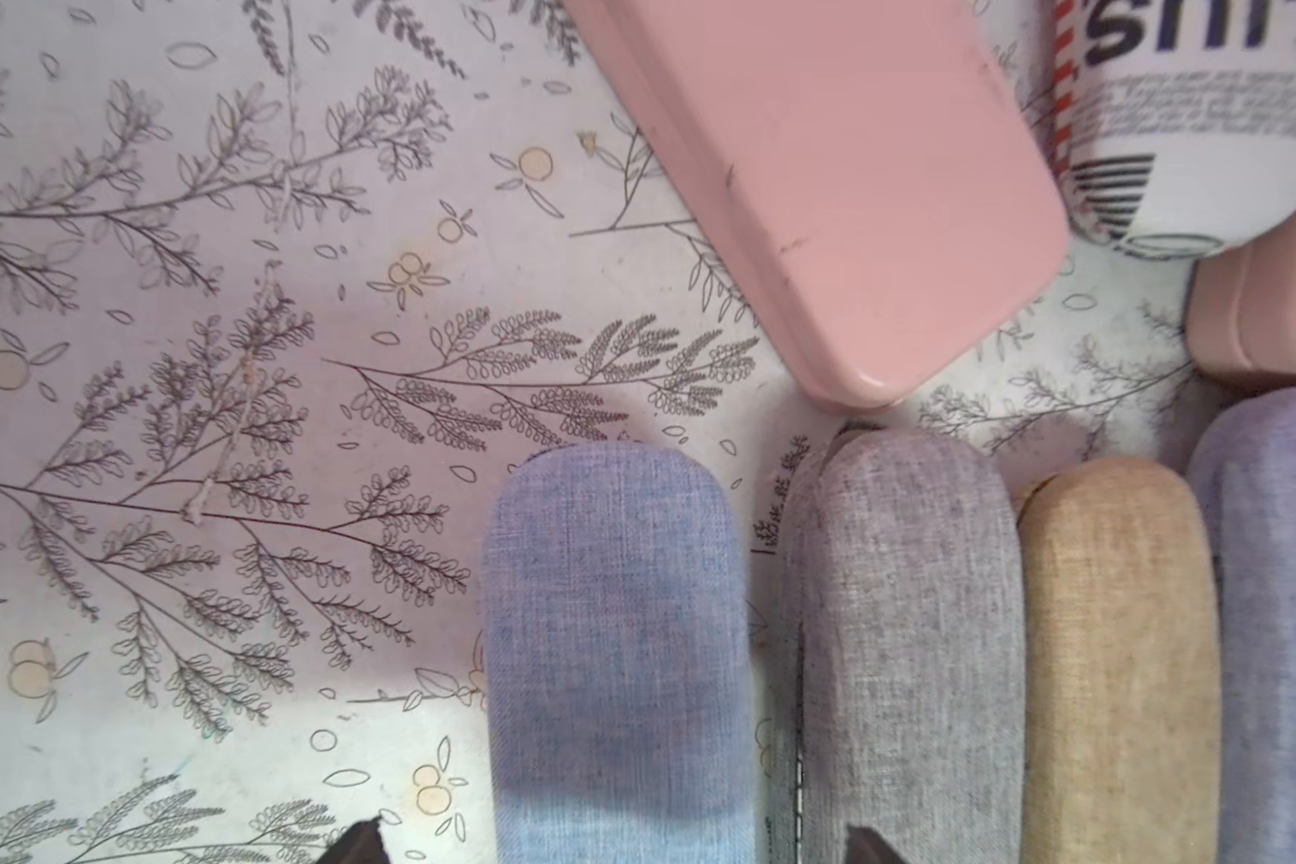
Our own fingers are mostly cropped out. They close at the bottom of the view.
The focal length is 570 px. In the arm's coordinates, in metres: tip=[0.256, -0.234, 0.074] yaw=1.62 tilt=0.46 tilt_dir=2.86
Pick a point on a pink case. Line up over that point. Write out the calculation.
Pink case: pixel (828, 115)
Spot straight below the gripper: (609, 765)
Error right in the image ≈ 0.050 m
Error up in the image ≈ 0.133 m
Image right, in the arm's axes = (cos(yaw), sin(yaw)) = (cos(1.62), sin(1.62)) = (-0.049, 0.999)
Image up, in the arm's axes = (-sin(yaw), cos(yaw)) = (-0.999, -0.049)
Move = error right · image right + error up · image up = 0.050 · (-0.049, 0.999) + 0.133 · (-0.999, -0.049) = (-0.135, 0.043) m
Goal = tip + move = (0.256, -0.234) + (-0.135, 0.043) = (0.121, -0.191) m
Length of the move = √((-0.135)² + 0.043²) = 0.142 m
Already lined up (within 0.02 m)? 0.142 ≥ 0.02, so no
